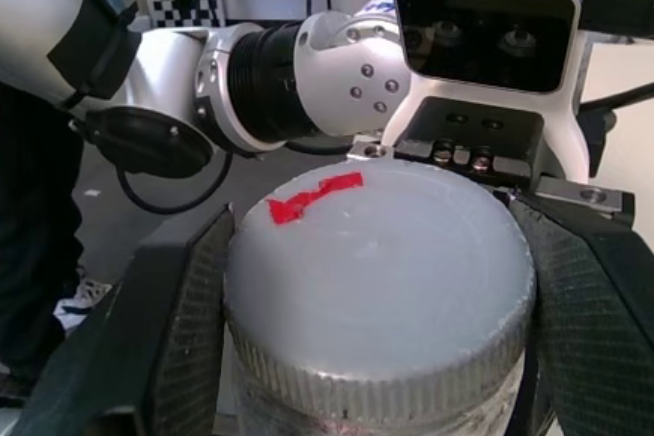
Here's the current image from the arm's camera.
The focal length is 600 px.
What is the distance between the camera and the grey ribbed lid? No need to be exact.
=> 9 cm
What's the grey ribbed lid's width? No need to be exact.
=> 5 cm
